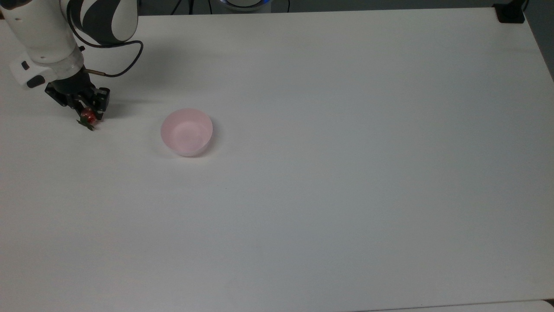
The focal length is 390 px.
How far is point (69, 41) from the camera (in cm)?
72.0
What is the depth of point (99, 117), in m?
0.92
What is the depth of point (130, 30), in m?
0.71
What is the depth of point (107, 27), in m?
0.68
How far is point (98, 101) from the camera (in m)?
0.90
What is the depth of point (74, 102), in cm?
88.1
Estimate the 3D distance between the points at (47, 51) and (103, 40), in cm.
10.1
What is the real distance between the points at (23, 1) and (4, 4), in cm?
3.3
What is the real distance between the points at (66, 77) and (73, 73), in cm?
1.5
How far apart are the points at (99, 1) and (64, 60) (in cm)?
14.1
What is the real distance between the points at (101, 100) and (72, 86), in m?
0.07
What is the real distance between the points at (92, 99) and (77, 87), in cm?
7.7
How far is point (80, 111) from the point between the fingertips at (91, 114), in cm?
2.6
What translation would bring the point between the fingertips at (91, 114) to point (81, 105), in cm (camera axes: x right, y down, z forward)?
-1.6, -2.1, -1.9
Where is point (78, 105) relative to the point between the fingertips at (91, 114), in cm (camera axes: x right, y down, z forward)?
-1.6, -1.9, -2.8
